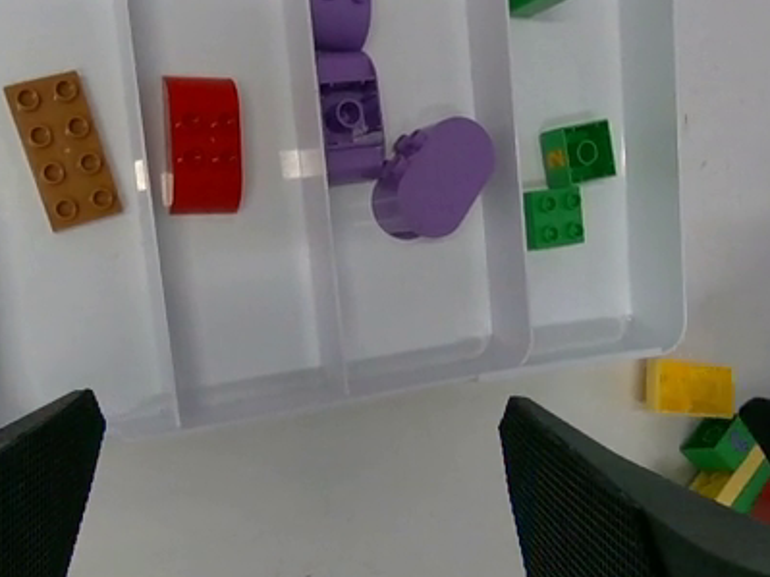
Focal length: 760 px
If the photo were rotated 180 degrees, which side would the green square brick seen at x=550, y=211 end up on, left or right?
Left.

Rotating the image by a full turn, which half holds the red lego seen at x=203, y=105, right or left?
Left.

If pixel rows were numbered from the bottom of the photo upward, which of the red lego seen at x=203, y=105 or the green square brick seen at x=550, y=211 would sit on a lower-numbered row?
The green square brick.

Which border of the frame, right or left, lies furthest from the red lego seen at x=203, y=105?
Right.

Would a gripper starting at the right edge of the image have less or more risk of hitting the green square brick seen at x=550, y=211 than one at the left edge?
More.

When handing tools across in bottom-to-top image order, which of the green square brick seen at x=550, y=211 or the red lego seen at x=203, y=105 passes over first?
The green square brick.

